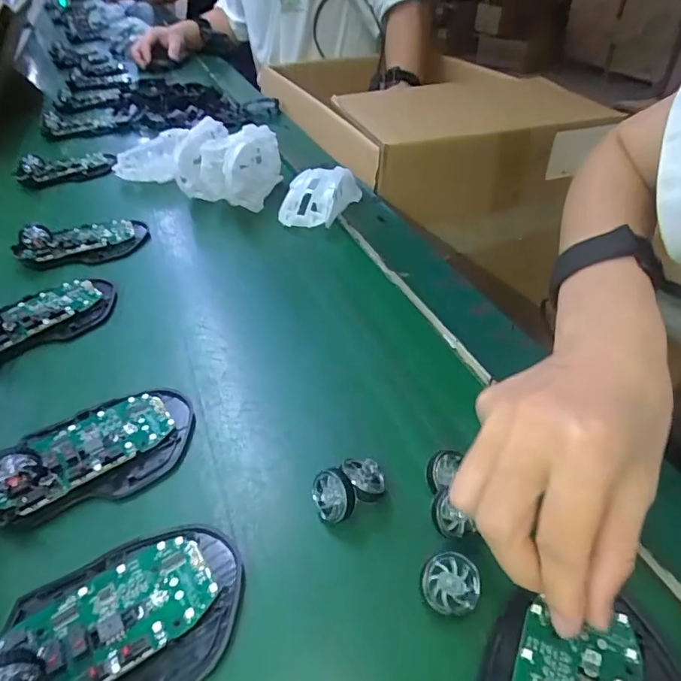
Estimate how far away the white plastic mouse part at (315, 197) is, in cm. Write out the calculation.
Edge pixels: (284, 197), (361, 197)
Actual size ~ 7.9 cm
Size in the image = 361 - 284 = 77 px
Focal length ~ 480 px
Depth = focal length * actual size / size in the image = 480 * 7.9 / 77 = 49.2 cm
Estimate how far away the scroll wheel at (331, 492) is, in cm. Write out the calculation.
Edge pixels: (333, 467), (333, 525)
Actual size ~ 2.9 cm
Size in the image = 525 - 467 = 58 px
Depth = focal length * actual size / size in the image = 480 * 2.9 / 58 = 24.0 cm
